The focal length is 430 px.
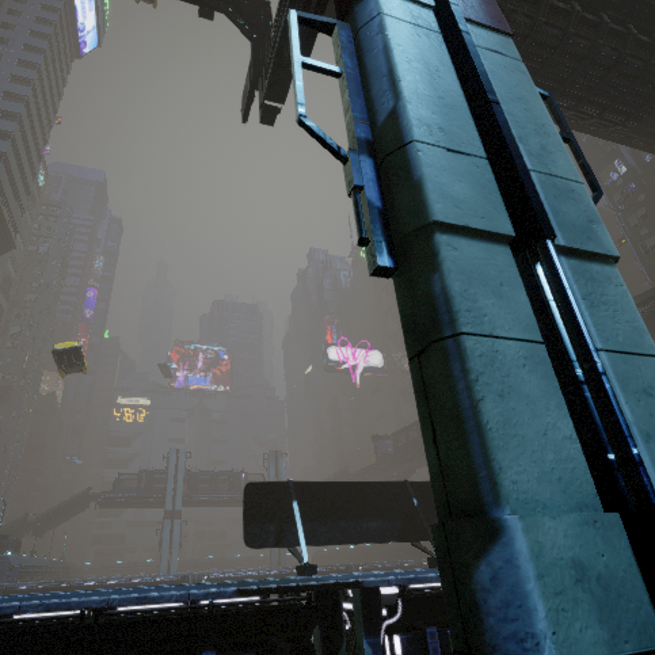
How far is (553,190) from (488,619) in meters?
3.57

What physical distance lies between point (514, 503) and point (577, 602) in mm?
508

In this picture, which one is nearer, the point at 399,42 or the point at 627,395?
the point at 627,395

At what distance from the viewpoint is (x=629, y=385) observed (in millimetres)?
3319

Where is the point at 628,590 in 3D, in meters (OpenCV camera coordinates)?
(1.58, 1.40, 2.43)

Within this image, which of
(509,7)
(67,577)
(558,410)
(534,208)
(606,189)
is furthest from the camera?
(67,577)

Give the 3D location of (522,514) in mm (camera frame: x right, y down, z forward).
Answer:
(1033, 1003, 2408)

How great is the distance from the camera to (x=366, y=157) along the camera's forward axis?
3.93m

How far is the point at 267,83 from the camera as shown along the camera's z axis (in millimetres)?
12674

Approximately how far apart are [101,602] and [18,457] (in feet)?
288

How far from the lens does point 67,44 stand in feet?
191

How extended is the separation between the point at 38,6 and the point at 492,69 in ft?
237

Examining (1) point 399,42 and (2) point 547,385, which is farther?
(1) point 399,42

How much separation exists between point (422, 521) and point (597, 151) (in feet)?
153

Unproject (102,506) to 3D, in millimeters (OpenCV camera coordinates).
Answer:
(-29824, 23656, 54790)

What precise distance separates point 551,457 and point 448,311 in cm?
109

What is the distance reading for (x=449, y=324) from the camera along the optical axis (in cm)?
303

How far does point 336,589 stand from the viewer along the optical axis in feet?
26.2

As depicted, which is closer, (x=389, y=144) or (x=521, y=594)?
(x=521, y=594)

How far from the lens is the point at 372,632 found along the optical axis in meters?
8.58

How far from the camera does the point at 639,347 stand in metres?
3.58

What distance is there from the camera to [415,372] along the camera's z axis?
3207 millimetres

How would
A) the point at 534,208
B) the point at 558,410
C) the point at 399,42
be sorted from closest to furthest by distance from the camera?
the point at 558,410 → the point at 534,208 → the point at 399,42
